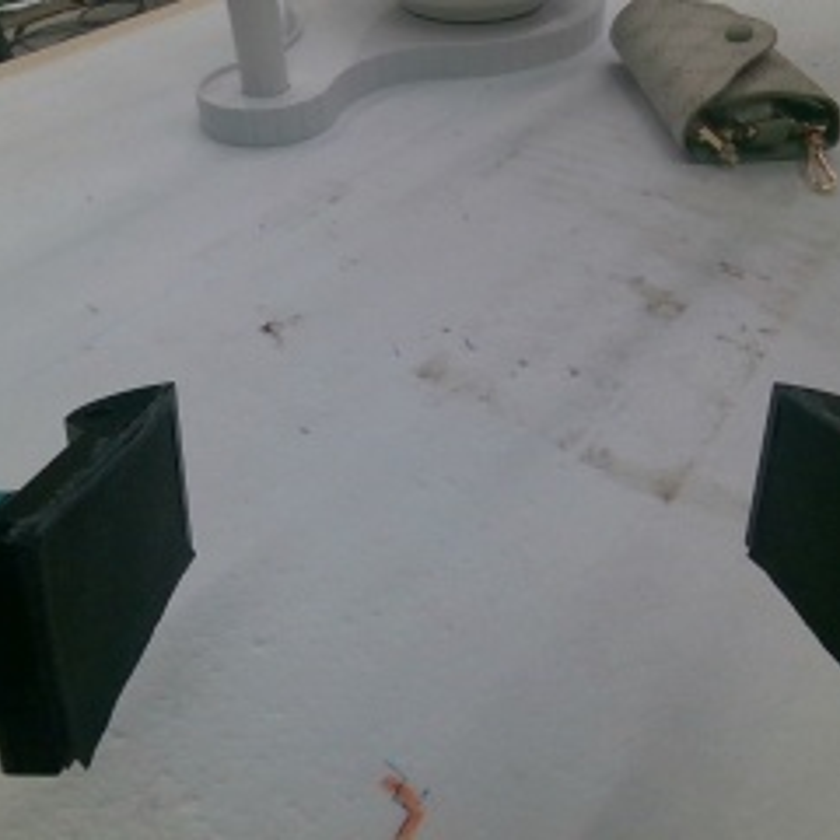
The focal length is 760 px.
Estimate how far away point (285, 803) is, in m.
0.131
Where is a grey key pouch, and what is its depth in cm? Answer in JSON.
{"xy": [740, 103], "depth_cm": 27.8}
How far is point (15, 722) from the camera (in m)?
0.073
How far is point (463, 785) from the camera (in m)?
0.133
